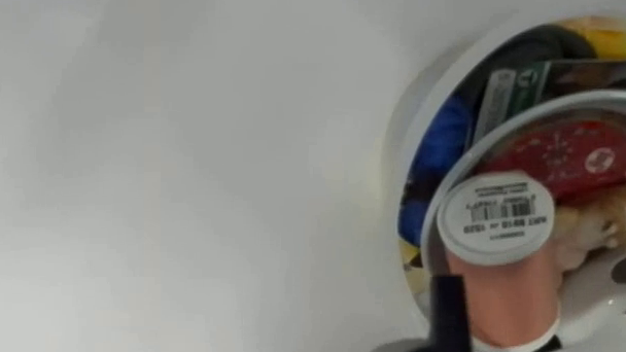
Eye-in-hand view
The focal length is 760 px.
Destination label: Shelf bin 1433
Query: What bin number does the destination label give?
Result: The label gives bin number 1433.
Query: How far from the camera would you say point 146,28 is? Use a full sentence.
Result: From the lens, point 146,28 is about 23.1 centimetres away.
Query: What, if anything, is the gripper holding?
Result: Nothing clearly visible
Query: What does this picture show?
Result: A white surface with a round white container at the right, filled with assorted items including a pinkish cylinder with a white, barcoded end.
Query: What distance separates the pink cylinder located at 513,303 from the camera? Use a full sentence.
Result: The estimated depth of the pink cylinder located at 513,303 from the camera is 22.0 centimetres.
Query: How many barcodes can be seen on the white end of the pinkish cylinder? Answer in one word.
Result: One
